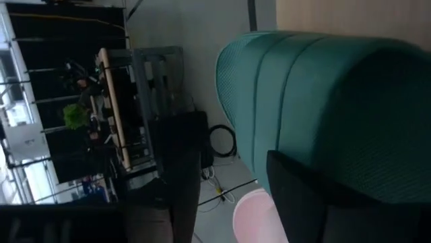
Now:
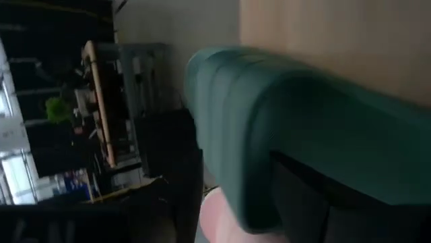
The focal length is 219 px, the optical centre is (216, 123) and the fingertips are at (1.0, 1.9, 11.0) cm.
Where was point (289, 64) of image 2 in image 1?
[360, 37]
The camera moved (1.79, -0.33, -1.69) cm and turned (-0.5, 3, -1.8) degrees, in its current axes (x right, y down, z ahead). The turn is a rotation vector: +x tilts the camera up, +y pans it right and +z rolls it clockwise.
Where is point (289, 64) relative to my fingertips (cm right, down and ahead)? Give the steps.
In image 1: (360, 37)
Lens distortion: small
With the camera's turn undone = (360, 37) rotated by (0.5, -3, 1.8) degrees = (347, 42)
Disparity in x = 347 - 289 = 58 px
Pixels from centre = 347 - 216 = 131 px
Depth = (focal length × move right - pixels from centre × move ahead) / disparity = (219 × 1.79 - 131 × (-1.69)) / 58 = (392.01 - (-221.39)) / 58 = 613.4 / 58 = 10.6 cm
Right of the camera = (x - centre x) × depth / focal length = (289 - 216) × 10.6 / 219 = 3.5 cm
Down from the camera = (y - centre y) × depth / focal length = (64 - 123) × 10.6 / 219 = -2.9 cm
Offset = (right, down, depth) - fingertips = (3.5, -2.9, 10.6) - (1.0, 1.9, 11.0) = (2.5, -4.8, -0.4) cm
Between the fingers? no
